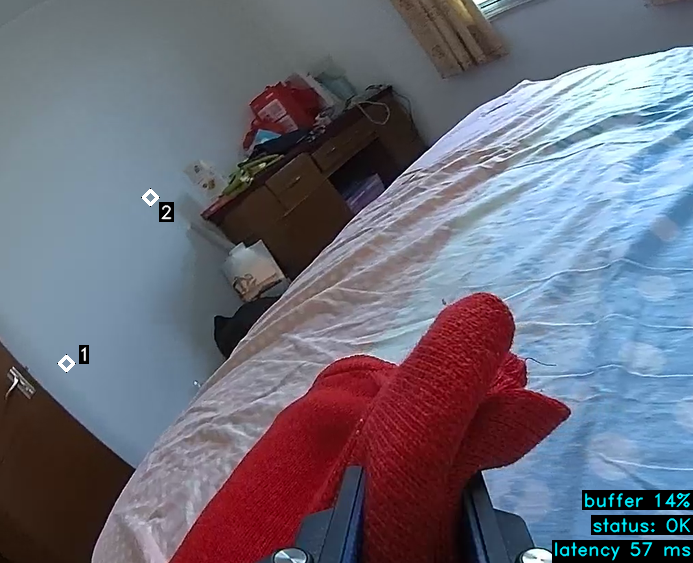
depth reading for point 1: 1601 millimetres
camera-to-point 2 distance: 1975 millimetres
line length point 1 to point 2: 891 millimetres
